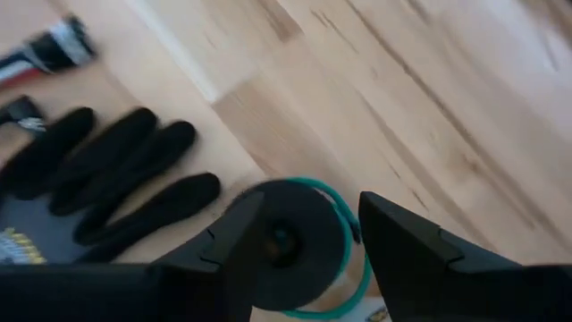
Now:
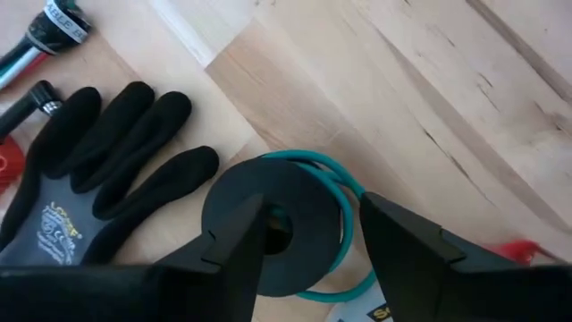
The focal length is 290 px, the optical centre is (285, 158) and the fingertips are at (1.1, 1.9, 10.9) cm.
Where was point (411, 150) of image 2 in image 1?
[383, 184]
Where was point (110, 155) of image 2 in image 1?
[96, 177]
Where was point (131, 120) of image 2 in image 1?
[134, 142]
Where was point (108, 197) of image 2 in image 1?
[94, 220]
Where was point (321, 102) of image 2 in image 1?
[312, 140]
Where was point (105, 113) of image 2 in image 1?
[104, 133]
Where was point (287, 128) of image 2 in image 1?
[282, 160]
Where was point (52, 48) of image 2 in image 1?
[47, 66]
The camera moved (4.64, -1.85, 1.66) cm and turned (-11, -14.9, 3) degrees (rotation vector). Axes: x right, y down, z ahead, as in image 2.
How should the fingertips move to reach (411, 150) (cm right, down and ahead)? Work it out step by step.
Match in image 1: (383, 184)
Lens distortion: small
Without the rotation = (383, 184) rotated by (11, 14.9, -3) degrees = (478, 119)
Parallax in x = 478 - 411 = 67 px
Pixels from centre = 478 - 285 = 193 px
Depth = (focal length * move right - pixels from centre * move ahead) / parallax = (290 * 4.64 - 193 * 1.66) / 67 = (1345.6 - 320.38) / 67 = 1025.22 / 67 = 15.3 cm
Right of the camera = (x - centre x) * depth / focal length = (411 - 285) * 15.3 / 290 = 6.6 cm
Down from the camera = (y - centre y) * depth / focal length = (150 - 158) * 15.3 / 290 = -0.4 cm
From the fingertips = (right, down, depth) - fingertips = (6.6, -0.4, 15.3) - (1.1, 1.9, 10.9) = (5.5, -2.3, 4.4) cm
Would the fingertips close on that exact spot? no
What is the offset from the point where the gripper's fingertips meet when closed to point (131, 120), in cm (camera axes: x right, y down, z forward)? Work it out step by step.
Match in image 1: (134, 142)
Lens distortion: small
Without the rotation = (134, 142) rotated by (11, 14.9, -3) degrees = (216, 94)
Parallax in x = 216 - 131 = 85 px
Pixels from centre = 216 - 285 = -69 px
Depth = (focal length * move right - pixels from centre * move ahead) / parallax = (290 * 4.64 - (-69) * 1.66) / 85 = (1345.6 - (-114.54)) / 85 = 1460.14 / 85 = 17.2 cm
Right of the camera = (x - centre x) * depth / focal length = (131 - 285) * 17.2 / 290 = -9.1 cm
Down from the camera = (y - centre y) * depth / focal length = (120 - 158) * 17.2 / 290 = -2.3 cm
From the fingertips = (right, down, depth) - fingertips = (-9.1, -2.3, 17.2) - (1.1, 1.9, 10.9) = (-10.2, -4.2, 6.3) cm
Would the fingertips close on that exact spot? no
